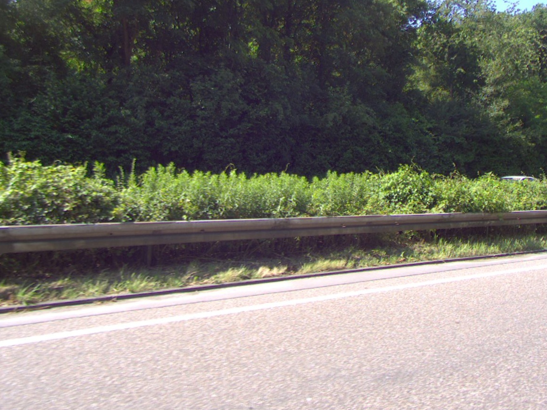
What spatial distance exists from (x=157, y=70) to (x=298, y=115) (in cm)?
897

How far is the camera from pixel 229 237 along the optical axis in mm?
7357

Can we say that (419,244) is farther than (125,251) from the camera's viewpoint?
Yes

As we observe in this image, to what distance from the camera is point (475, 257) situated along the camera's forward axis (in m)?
8.93

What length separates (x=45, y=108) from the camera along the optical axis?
68.0 ft

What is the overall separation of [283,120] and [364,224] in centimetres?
1977

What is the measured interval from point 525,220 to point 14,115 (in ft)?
66.9

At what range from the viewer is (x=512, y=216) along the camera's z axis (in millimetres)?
11118

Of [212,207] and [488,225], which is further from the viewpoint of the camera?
[488,225]

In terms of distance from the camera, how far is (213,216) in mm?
6901

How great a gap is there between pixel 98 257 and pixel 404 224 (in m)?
5.57

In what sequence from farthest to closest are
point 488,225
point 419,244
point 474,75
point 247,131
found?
point 474,75 → point 247,131 → point 488,225 → point 419,244

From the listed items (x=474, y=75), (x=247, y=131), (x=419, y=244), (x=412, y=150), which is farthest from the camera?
(x=474, y=75)

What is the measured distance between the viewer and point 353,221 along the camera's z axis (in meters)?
8.43

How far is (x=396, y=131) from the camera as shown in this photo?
32911 mm

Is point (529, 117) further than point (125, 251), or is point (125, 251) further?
point (529, 117)

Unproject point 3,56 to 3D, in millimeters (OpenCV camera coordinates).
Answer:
(-13589, -7133, 22492)

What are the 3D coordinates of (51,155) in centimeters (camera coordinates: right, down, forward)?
(-1013, -217, 2074)

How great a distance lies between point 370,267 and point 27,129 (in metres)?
18.4

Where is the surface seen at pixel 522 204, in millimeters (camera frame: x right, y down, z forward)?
(6216, -24, 12025)

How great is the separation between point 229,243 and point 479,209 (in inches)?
233

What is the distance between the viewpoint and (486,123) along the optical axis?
37348 millimetres

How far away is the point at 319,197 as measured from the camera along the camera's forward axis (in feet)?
29.0
